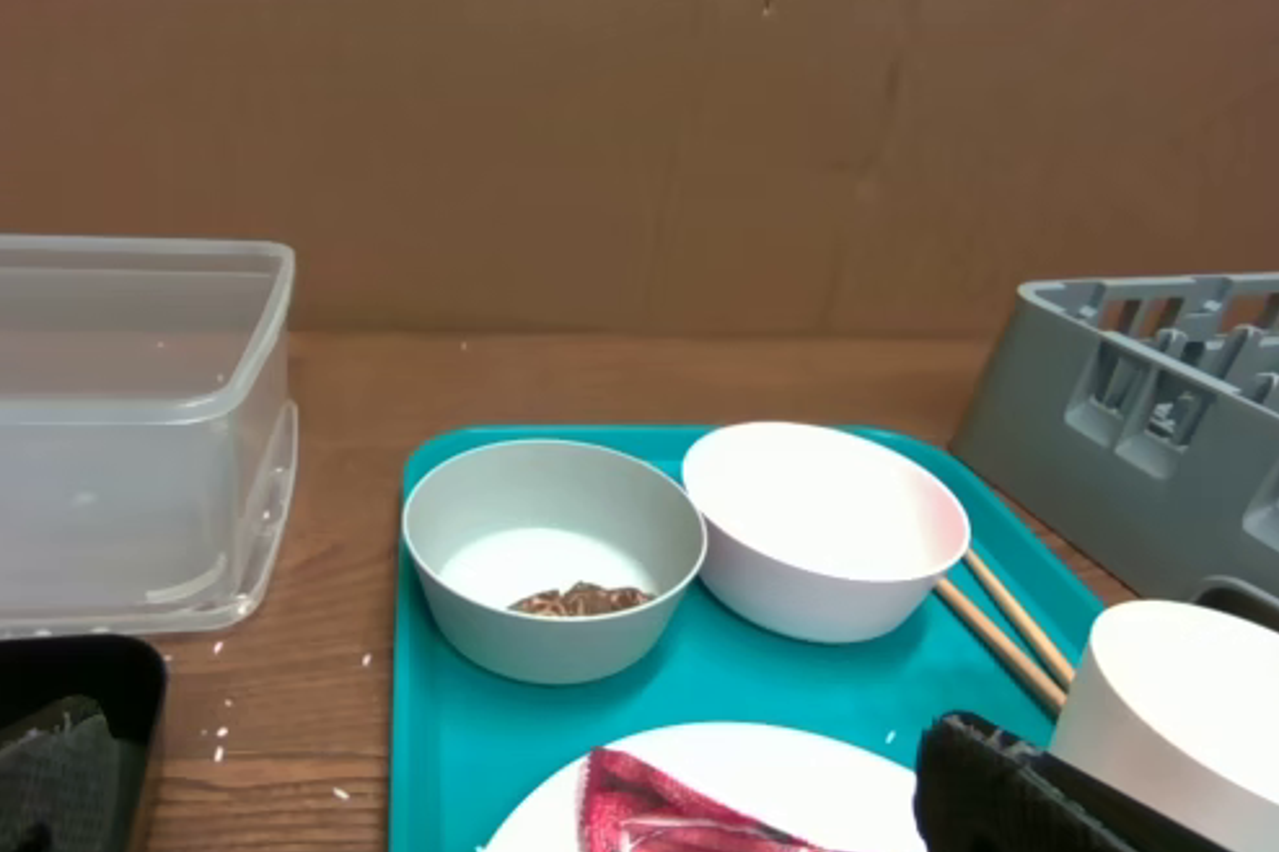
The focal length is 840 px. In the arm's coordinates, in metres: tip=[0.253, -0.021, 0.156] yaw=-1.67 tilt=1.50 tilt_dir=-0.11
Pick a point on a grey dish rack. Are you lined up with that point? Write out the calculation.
Grey dish rack: at (1153, 420)
Spot straight below the gripper: below the picture
Error right in the picture ≈ 0.309 m
Error up in the picture ≈ 0.282 m
Picture right, in the arm's axes = (cos(yaw), sin(yaw)) = (cos(-1.67), sin(-1.67)) = (-0.099, -0.995)
Picture up, in the arm's axes = (-sin(yaw), cos(yaw)) = (0.995, -0.099)
Move = error right × picture right + error up × picture up = 0.309 × (-0.099, -0.995) + 0.282 × (0.995, -0.099) = (0.250, -0.335) m
New position = tip + move = (0.253, -0.021) + (0.250, -0.335) = (0.503, -0.356) m
Distance to move = √(0.250² + (-0.335)²) = 0.418 m
Lined up (within 0.02 m)? 0.418 ≥ 0.02, so no
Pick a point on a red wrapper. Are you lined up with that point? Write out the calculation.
Red wrapper: at (664, 835)
Spot straight below the gripper: below the picture
Error right in the picture ≈ 0.053 m
Error up in the picture ≈ 0.090 m
Picture right, in the arm's axes = (cos(yaw), sin(yaw)) = (cos(-1.67), sin(-1.67)) = (-0.099, -0.995)
Picture up, in the arm's axes = (-sin(yaw), cos(yaw)) = (0.995, -0.099)
Move = error right × picture right + error up × picture up = 0.053 × (-0.099, -0.995) + 0.090 × (0.995, -0.099) = (0.084, -0.062) m
New position = tip + move = (0.253, -0.021) + (0.084, -0.062) = (0.337, -0.083) m
Distance to move = √(0.084² + (-0.062)²) = 0.104 m
Lined up (within 0.02 m)? 0.104 ≥ 0.02, so no
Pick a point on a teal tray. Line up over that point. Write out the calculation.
Teal tray: at (485, 731)
Spot straight below the gripper: below the picture
Error right in the picture ≈ 0.001 m
Error up in the picture ≈ 0.146 m
Picture right, in the arm's axes = (cos(yaw), sin(yaw)) = (cos(-1.67), sin(-1.67)) = (-0.099, -0.995)
Picture up, in the arm's axes = (-sin(yaw), cos(yaw)) = (0.995, -0.099)
Move = error right × picture right + error up × picture up = 0.001 × (-0.099, -0.995) + 0.146 × (0.995, -0.099) = (0.145, -0.015) m
New position = tip + move = (0.253, -0.021) + (0.145, -0.015) = (0.398, -0.036) m
Distance to move = √(0.145² + (-0.015)²) = 0.146 m
Lined up to begin with (within 0.02 m)? 0.146 ≥ 0.02, so no
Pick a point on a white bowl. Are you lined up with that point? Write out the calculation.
White bowl: at (837, 524)
Spot straight below the gripper: below the picture
Error right in the picture ≈ 0.165 m
Error up in the picture ≈ 0.264 m
Picture right, in the arm's axes = (cos(yaw), sin(yaw)) = (cos(-1.67), sin(-1.67)) = (-0.099, -0.995)
Picture up, in the arm's axes = (-sin(yaw), cos(yaw)) = (0.995, -0.099)
Move = error right × picture right + error up × picture up = 0.165 × (-0.099, -0.995) + 0.264 × (0.995, -0.099) = (0.246, -0.190) m
New position = tip + move = (0.253, -0.021) + (0.246, -0.190) = (0.499, -0.211) m
Distance to move = √(0.246² + (-0.190)²) = 0.311 m
Lined up (within 0.02 m)? 0.311 ≥ 0.02, so no
